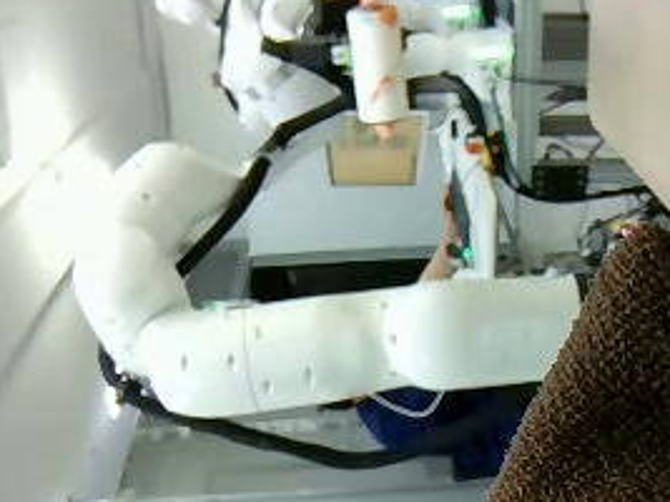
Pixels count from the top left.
The depth of the spot at pixel (515, 179) is two hundred forty centimetres.
The depth of the spot at pixel (360, 350) is ninety-three centimetres.
From the lens, the spot at pixel (440, 46) is about two hundred twenty-nine centimetres away.
The photo places the spot at pixel (184, 48) at a depth of five hundred twenty centimetres.
The spot at pixel (99, 465) and the spot at pixel (515, 179) are two hundred sixty-eight centimetres apart.
The spot at pixel (530, 480) is at a depth of twelve centimetres.
The distance of the spot at pixel (440, 46) from the spot at pixel (360, 350) is about one hundred fifty-two centimetres.
